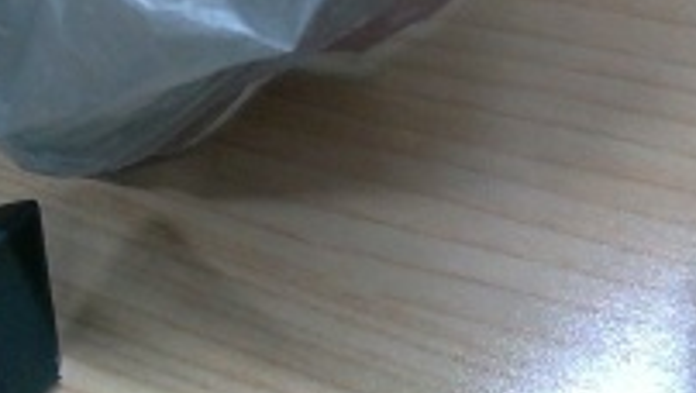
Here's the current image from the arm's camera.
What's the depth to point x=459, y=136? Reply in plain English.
Estimated at 115 mm.
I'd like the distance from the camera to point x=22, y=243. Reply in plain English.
Somewhere near 80 mm.
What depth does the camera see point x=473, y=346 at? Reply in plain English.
104 mm, roughly.
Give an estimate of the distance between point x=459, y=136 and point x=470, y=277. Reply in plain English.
Around 22 mm.
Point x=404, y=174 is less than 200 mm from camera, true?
yes
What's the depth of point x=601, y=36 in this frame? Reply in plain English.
Point x=601, y=36 sits about 122 mm away.
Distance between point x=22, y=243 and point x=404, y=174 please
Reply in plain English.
Roughly 55 mm in a straight line.
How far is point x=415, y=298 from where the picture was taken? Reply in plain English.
Point x=415, y=298 sits about 106 mm away.
